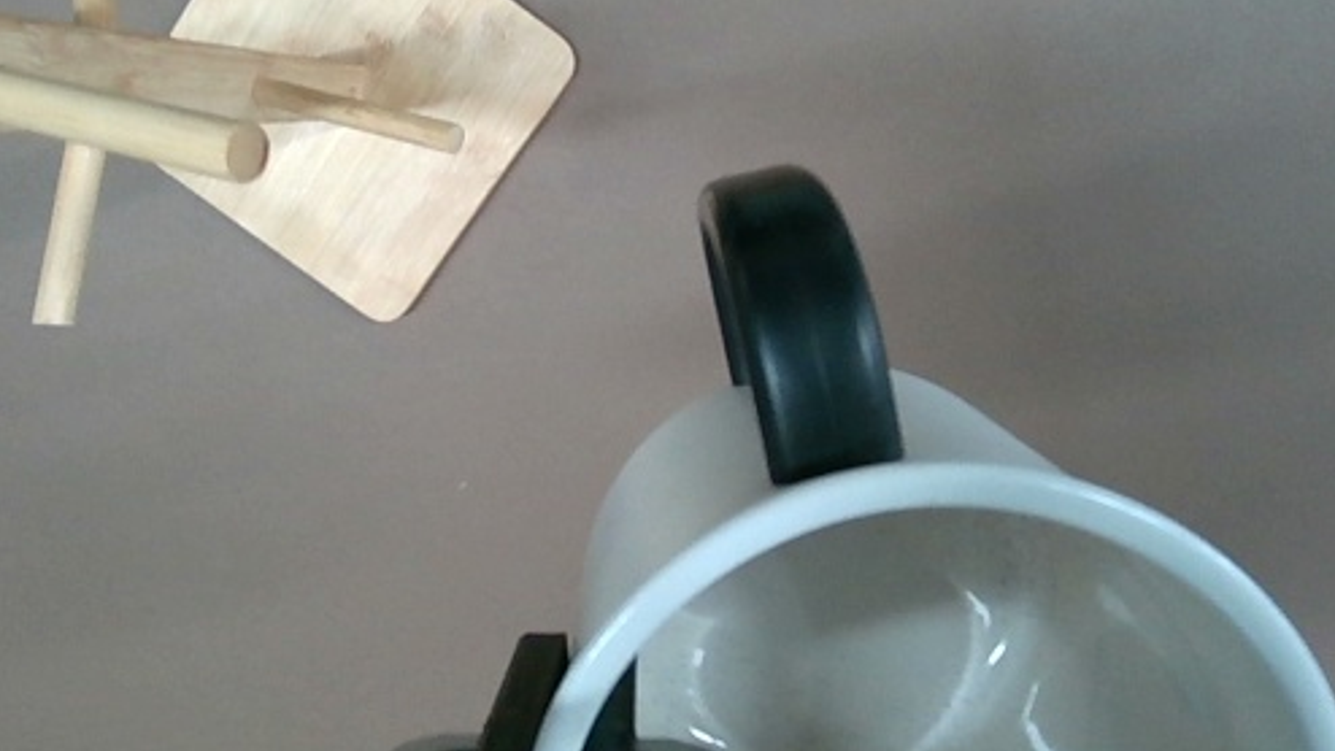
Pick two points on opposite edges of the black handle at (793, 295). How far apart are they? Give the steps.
True span ≈ 3.6 cm
Opposite edges: (766, 172), (831, 468)
Apparent span = √((831 − 766)² + (468 − 172)²) = 303 px
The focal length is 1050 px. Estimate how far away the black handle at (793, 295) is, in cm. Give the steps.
Depth = focal length × true span ÷ apparent span = 1050 × 3.6 ÷ 303 = 12.5 cm
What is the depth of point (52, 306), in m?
0.28
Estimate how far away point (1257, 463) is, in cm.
51.2
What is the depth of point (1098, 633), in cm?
16.0
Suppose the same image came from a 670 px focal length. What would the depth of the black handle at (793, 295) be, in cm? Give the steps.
Depth = focal length × true span ÷ apparent span = 670 × 3.6 ÷ 303 = 8.0 cm
